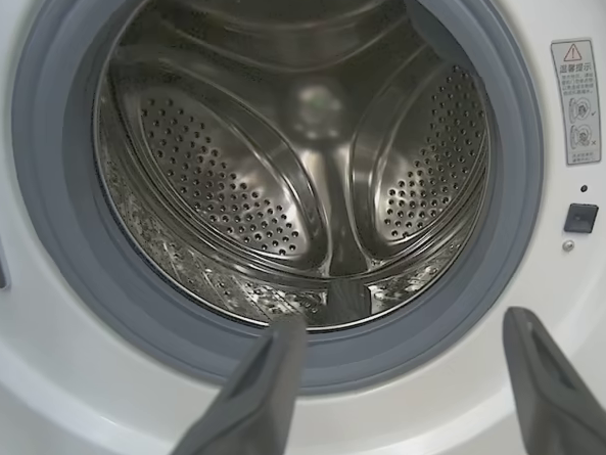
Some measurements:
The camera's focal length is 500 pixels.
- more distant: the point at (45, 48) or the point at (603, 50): the point at (45, 48)
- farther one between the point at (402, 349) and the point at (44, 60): the point at (402, 349)
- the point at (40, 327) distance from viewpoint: 37.5 cm
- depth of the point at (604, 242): 30.0 cm
